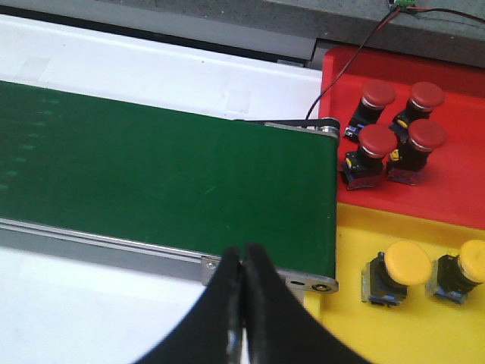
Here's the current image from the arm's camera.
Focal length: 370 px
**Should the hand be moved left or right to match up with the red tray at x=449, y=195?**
To grasp the red tray at x=449, y=195, the jaws have to slide right.

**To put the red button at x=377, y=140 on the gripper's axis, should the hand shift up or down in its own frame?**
In the gripper's frame, pointing straight at the red button at x=377, y=140 requires the gripper to move down.

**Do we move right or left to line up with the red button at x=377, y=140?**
The red button at x=377, y=140 lies to the gripper's right.

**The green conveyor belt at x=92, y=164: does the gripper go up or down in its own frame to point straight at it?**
In the gripper's own frame, the vertical direction toward the green conveyor belt at x=92, y=164 is down.

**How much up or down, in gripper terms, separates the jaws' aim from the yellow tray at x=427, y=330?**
Relative to where the jaws point in the wrist view, the yellow tray at x=427, y=330 is 19 centimetres down.

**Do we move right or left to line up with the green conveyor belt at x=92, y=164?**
Relative to the gripper, the green conveyor belt is on the left.

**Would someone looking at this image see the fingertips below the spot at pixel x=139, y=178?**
Yes.

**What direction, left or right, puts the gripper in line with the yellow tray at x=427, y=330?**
The yellow tray at x=427, y=330 lies to the gripper's right.

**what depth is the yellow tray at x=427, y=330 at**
Looking through the camera, the yellow tray at x=427, y=330 is about 35 centimetres away.

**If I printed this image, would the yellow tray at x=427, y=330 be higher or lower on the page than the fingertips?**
The yellow tray at x=427, y=330 is lower in the image.

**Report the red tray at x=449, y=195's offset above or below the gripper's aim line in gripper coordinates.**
The up/down move of the end effector in its own frame that lines it up with the red tray at x=449, y=195 is 10 centimetres down.

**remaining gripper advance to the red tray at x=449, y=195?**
Counting only the direction the gripper points, the red tray at x=449, y=195 is ahead of the jaw tips by 30 centimetres.

